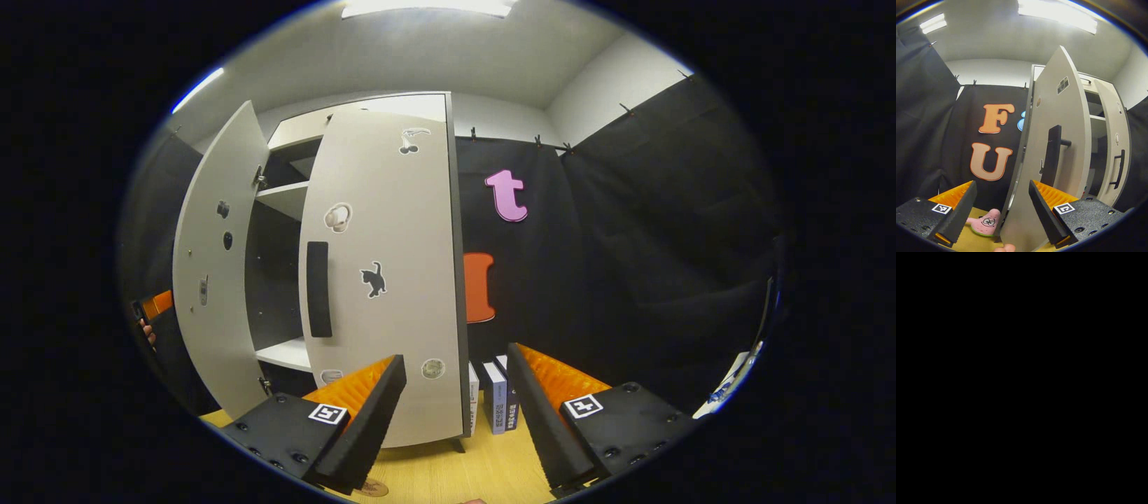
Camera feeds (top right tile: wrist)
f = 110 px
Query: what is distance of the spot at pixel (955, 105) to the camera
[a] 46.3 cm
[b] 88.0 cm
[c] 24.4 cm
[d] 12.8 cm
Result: b
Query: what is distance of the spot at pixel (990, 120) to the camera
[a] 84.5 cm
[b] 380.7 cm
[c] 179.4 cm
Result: a
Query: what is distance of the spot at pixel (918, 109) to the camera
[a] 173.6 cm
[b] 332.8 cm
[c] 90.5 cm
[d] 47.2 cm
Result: d
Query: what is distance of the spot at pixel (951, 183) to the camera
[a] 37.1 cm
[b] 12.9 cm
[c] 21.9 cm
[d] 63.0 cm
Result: d
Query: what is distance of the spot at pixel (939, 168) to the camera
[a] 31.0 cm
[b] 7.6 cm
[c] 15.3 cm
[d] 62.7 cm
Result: d
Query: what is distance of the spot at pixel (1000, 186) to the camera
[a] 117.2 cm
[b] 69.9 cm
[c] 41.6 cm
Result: b
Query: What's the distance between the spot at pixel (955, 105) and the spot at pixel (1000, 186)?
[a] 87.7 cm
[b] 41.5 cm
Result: a
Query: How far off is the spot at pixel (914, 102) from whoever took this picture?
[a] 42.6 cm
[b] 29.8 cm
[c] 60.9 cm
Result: a
